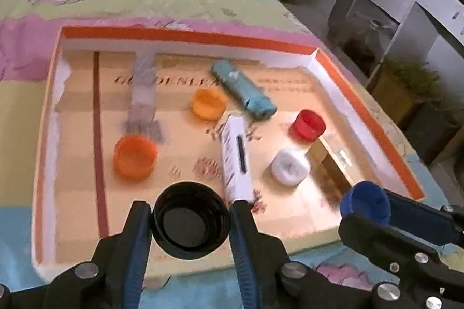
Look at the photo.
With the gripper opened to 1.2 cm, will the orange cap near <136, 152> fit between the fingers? No.
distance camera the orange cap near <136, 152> 21.8 cm.
